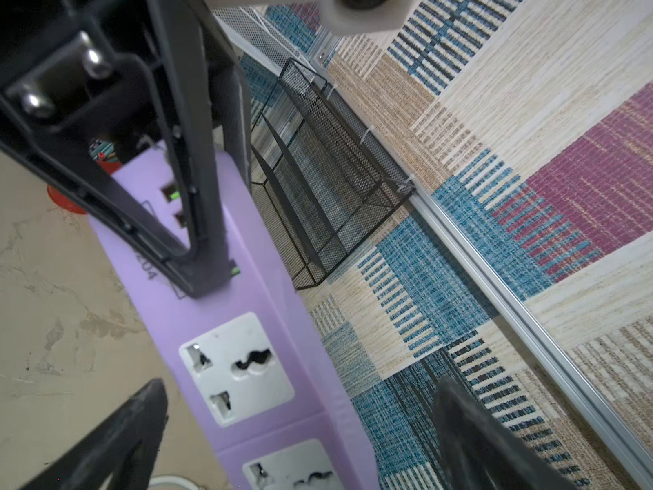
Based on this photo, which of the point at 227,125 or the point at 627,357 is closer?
the point at 227,125

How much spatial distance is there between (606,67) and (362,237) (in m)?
0.407

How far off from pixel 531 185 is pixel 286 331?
483 millimetres

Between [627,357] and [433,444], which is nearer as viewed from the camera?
[627,357]

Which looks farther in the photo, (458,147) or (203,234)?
(458,147)

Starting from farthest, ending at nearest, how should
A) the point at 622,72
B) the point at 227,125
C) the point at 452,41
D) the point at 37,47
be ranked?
1. the point at 452,41
2. the point at 622,72
3. the point at 227,125
4. the point at 37,47

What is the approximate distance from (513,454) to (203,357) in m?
0.098

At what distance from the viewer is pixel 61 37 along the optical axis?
68 mm

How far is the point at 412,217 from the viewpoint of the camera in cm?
55.3

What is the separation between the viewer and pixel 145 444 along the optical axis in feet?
0.261

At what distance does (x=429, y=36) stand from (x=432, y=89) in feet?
0.307

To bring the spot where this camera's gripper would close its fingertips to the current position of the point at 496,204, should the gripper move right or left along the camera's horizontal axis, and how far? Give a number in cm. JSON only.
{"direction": "right", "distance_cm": 27.8}

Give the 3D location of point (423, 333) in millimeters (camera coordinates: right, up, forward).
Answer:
(179, -155, 538)

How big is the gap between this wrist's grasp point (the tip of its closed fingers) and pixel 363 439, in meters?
0.053

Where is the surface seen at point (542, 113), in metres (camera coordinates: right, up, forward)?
(0.313, 0.179, 0.434)

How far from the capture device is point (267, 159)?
2.474ft

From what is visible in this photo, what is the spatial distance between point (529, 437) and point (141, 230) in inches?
22.79

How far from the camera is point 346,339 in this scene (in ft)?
2.059

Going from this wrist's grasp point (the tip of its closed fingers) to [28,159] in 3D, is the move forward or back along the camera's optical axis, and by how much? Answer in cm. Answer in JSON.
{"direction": "back", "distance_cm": 2.5}

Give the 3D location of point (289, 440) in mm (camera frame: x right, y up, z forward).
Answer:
(-14, -67, 102)

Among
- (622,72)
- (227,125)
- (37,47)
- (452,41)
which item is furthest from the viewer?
(452,41)

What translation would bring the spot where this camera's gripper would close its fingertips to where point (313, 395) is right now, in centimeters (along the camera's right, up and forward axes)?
(0.3, -0.1, 0.5)

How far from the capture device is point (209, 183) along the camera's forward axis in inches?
3.37

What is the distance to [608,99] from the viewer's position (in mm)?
394

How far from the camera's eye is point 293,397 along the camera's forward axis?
10.0cm

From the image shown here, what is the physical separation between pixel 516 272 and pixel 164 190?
1.664 ft

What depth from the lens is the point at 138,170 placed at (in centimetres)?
9.0
